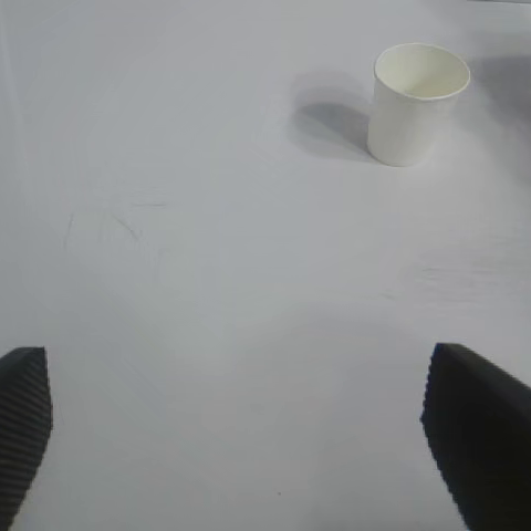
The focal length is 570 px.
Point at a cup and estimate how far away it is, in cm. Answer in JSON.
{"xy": [419, 77], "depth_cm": 50.0}
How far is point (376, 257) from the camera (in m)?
0.447
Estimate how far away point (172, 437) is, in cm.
35.9
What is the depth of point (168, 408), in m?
0.370
